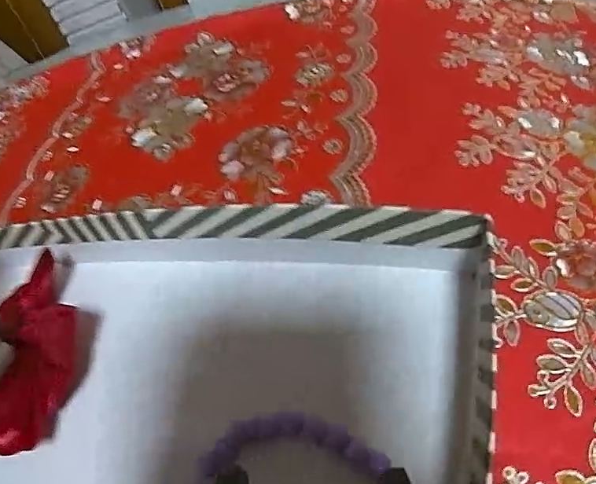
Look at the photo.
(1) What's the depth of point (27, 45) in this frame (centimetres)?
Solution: 98.4 cm.
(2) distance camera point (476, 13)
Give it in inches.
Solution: 13.7 in.
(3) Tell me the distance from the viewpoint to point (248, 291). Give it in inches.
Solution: 8.3 in.
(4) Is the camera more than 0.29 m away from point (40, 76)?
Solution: Yes.
